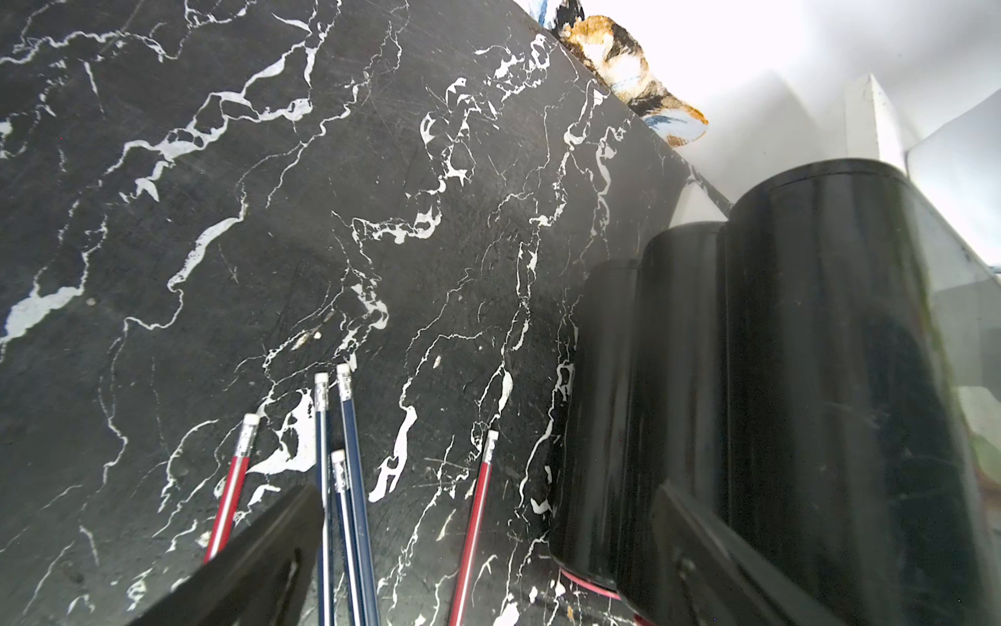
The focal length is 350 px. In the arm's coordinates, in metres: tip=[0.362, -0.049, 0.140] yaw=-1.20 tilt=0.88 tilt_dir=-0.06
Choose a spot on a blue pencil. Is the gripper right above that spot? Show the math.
Blue pencil: pixel (359, 516)
Spot straight below the gripper: (391, 461)
Error right in the picture ≈ -0.016 m
Error up in the picture ≈ -0.024 m
Picture right, in the arm's axes = (cos(yaw), sin(yaw)) = (cos(-1.20), sin(-1.20)) = (0.362, -0.932)
Picture up, in the arm's axes = (-sin(yaw), cos(yaw)) = (0.932, 0.362)
Move = error right × picture right + error up × picture up = -0.016 × (0.362, -0.932) + (-0.024) × (0.932, 0.362) = (-0.028, 0.006) m
Target = tip + move = (0.362, -0.049) + (-0.028, 0.006) = (0.334, -0.043) m
Distance to move = √((-0.028)² + 0.006²) = 0.029 m
Lined up (within 0.02 m)? 0.029 ≥ 0.02, so no
